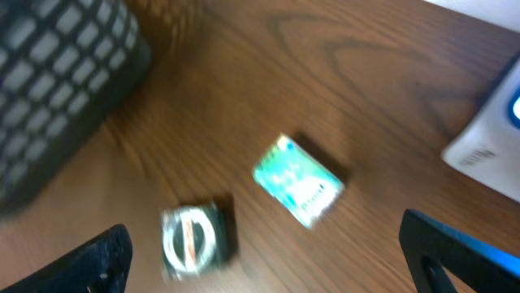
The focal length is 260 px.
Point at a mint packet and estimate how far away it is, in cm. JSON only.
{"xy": [293, 177], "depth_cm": 23.7}
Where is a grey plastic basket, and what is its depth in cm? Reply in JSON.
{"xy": [75, 52], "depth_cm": 26.9}
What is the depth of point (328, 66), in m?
0.299
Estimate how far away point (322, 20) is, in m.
0.320
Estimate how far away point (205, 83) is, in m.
0.335
